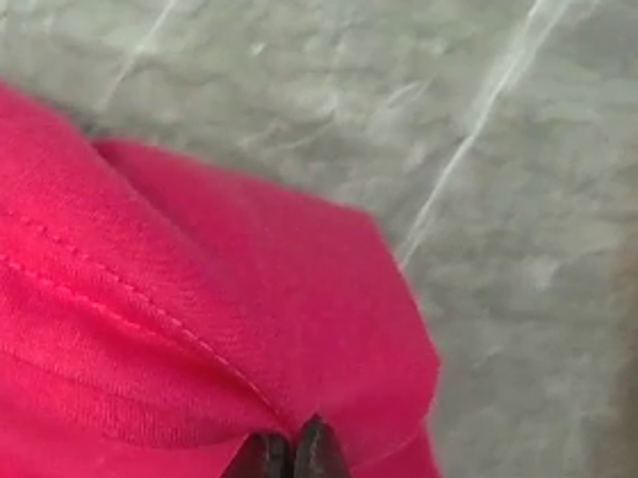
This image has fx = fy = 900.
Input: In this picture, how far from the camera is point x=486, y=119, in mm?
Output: 222 mm
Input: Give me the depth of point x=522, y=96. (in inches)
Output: 8.8 in
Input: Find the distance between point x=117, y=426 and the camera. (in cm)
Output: 15.8 cm
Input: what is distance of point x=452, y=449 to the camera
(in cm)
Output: 22.5 cm
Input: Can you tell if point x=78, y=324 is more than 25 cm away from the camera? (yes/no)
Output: no
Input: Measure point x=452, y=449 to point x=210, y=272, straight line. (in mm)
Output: 94 mm
